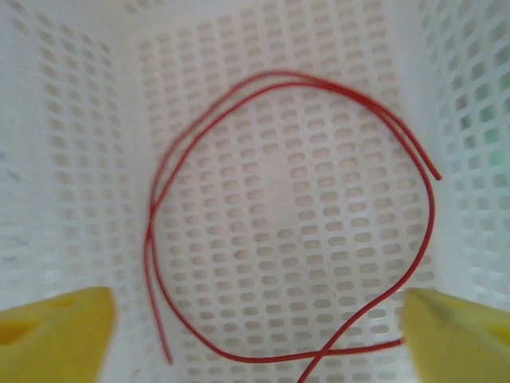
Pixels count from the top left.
hmm, the white basket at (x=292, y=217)... left of my hand or right? Answer: right
Distance of the white basket from the lens in meters? Roughly is fine. Answer: 0.20
